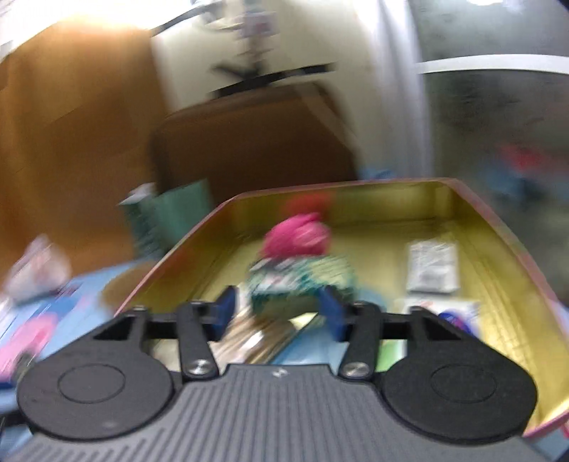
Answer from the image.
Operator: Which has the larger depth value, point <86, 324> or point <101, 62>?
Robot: point <101, 62>
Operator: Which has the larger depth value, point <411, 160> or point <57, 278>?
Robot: point <411, 160>
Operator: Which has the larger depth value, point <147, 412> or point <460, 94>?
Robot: point <460, 94>
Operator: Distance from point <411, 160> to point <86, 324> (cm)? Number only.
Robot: 65.9
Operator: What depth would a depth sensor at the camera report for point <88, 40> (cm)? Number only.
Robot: 30.2
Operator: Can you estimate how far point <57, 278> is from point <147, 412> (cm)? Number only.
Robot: 51.8
